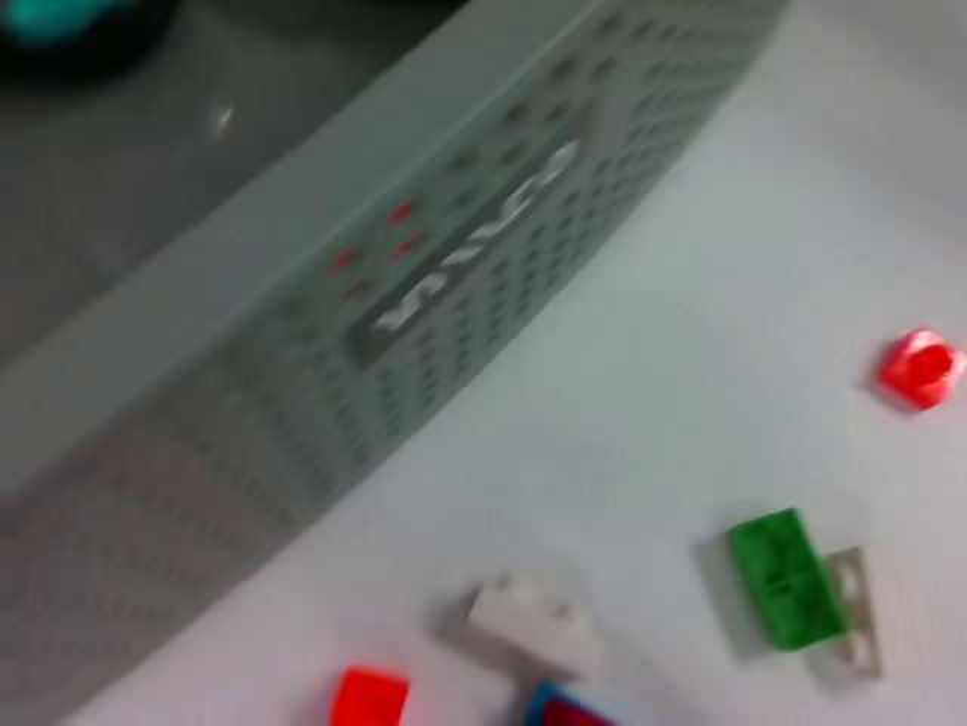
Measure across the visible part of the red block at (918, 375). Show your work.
Real size ~ 1.8 cm
Edges: (903, 399), (942, 341)
Apparent size = sqrt((942 - 903)**2 + (399 - 341)**2) = 70 px
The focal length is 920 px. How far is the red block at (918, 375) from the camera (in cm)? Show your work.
Distance = focal length * real size / apparent size = 920 * 1.8 / 70 = 23.7 cm
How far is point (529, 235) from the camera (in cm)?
17.1
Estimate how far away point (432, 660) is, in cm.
22.8
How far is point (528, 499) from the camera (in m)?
0.240
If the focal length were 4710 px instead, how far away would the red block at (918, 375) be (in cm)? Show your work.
Distance = focal length * real size / apparent size = 4710 * 1.8 / 70 = 121.1 cm
